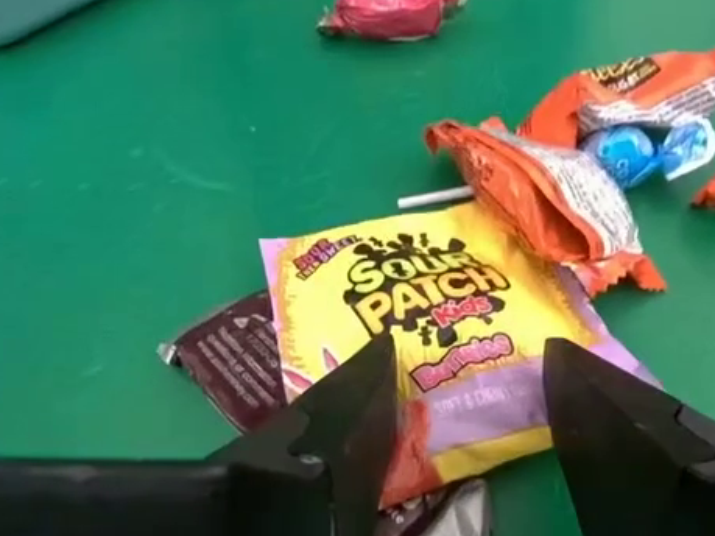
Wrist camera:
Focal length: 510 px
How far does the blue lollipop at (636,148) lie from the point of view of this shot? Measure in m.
0.137

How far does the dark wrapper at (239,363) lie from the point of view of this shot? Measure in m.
0.119

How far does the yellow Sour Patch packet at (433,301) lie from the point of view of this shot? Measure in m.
0.121

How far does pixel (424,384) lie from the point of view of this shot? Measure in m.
0.108

